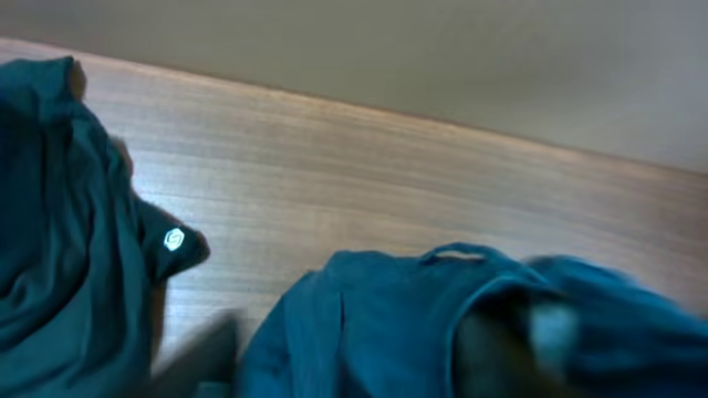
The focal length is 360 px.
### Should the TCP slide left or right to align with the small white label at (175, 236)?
left

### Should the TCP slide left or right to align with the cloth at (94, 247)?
left

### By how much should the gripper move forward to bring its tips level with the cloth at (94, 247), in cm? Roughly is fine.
18

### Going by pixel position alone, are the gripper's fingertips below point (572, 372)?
no

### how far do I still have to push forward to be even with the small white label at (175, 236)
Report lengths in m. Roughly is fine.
0.22

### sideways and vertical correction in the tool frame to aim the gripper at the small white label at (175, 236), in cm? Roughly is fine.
17 to the left, then 11 down

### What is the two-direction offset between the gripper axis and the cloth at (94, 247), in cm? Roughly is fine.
22 to the left, then 10 down

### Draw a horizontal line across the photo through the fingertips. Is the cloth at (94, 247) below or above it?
above

